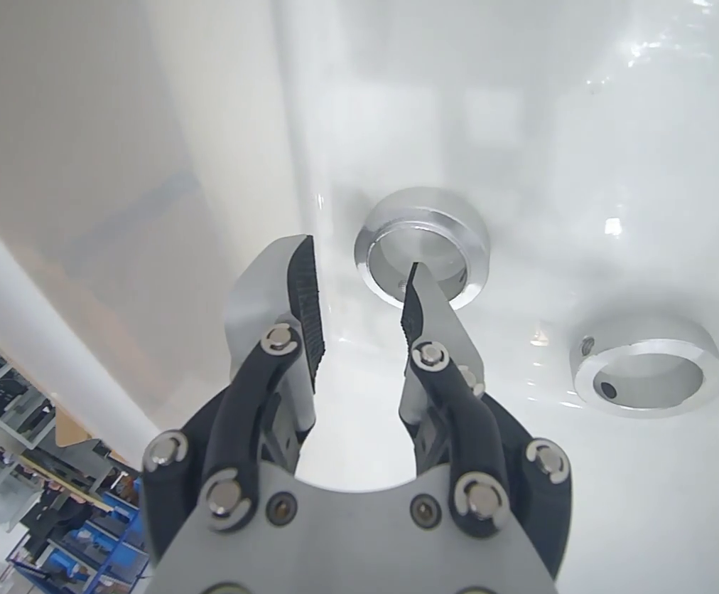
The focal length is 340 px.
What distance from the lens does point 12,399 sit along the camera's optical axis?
3.189 m

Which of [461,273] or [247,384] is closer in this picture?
[247,384]

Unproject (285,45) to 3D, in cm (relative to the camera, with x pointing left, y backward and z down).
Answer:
(2.3, -9.8, -7.8)

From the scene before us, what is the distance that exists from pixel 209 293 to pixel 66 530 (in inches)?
206.88

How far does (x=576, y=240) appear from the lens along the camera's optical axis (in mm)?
113

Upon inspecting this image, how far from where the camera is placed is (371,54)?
0.093 metres

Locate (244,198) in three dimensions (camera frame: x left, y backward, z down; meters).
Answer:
(0.051, -0.146, -0.043)

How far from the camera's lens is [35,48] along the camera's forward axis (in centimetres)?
7.8

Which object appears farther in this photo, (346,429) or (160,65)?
(346,429)

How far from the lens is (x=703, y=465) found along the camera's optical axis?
6.80 inches

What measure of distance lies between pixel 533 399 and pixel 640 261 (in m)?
0.092

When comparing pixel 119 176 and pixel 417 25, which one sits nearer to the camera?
pixel 417 25

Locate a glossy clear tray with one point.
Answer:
[550, 70]

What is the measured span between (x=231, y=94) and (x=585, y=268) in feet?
0.463

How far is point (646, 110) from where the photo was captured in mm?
83

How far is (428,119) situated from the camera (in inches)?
4.00

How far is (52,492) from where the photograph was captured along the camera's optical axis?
10.689 ft

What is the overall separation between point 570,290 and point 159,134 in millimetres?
168
